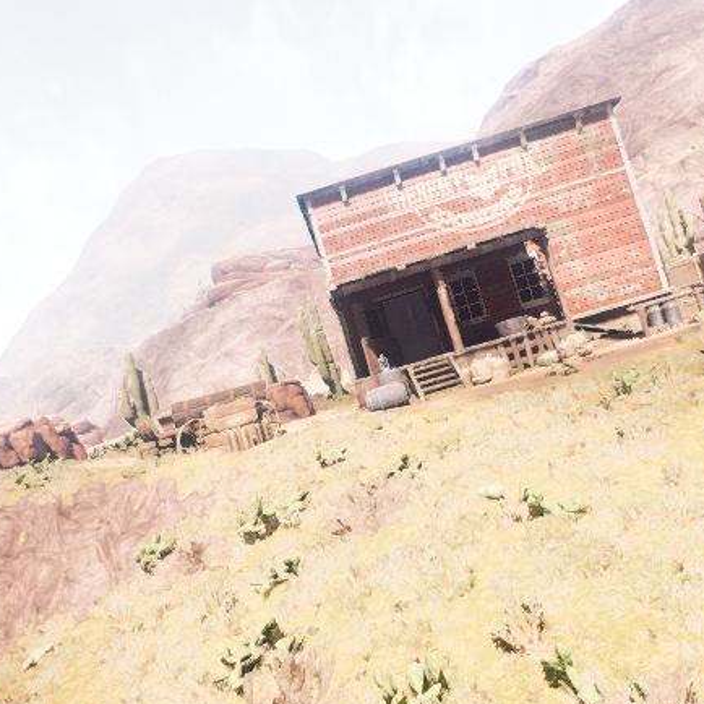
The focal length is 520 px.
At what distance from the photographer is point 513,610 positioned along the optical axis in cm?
451

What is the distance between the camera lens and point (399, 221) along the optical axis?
16.7 meters

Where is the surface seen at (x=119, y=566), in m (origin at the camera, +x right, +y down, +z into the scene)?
(-4.14, 3.81, 9.01)

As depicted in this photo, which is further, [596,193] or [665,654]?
[596,193]

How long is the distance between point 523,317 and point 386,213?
536cm

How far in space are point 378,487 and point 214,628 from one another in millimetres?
2939

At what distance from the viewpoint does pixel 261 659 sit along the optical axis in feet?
18.2

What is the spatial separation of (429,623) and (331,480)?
167 inches

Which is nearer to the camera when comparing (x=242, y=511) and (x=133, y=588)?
(x=133, y=588)

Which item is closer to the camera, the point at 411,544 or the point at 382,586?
the point at 382,586

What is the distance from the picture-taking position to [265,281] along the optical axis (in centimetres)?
5951

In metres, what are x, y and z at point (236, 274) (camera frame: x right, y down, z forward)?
(-13.42, -8.79, 59.44)

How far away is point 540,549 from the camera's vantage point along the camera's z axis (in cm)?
557

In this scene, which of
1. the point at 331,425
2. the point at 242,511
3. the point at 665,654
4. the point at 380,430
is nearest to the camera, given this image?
the point at 665,654

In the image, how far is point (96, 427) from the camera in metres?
58.5

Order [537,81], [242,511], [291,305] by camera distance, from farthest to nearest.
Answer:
1. [537,81]
2. [291,305]
3. [242,511]

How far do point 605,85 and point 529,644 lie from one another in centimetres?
5340

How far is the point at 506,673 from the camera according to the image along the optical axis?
4.20 meters

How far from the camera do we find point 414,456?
29.4 feet

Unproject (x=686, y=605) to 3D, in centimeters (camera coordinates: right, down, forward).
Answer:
(265, 202, 415)

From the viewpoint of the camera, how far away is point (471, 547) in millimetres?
6109

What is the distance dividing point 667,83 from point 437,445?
45.5 meters

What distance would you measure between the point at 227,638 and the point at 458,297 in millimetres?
20321
